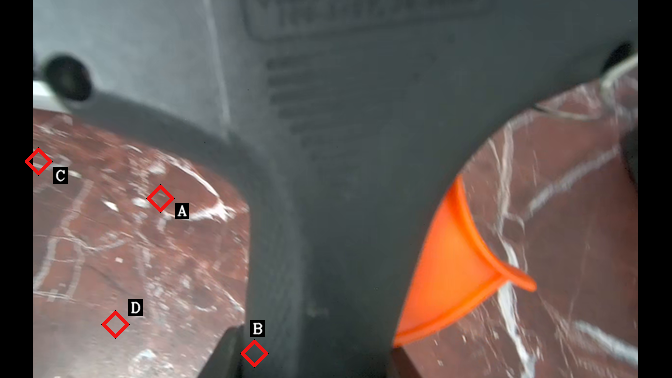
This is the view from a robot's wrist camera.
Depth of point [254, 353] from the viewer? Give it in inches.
2.6 in
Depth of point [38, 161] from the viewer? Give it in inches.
11.3 in
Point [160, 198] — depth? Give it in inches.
11.3 in
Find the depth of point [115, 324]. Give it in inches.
10.3 in
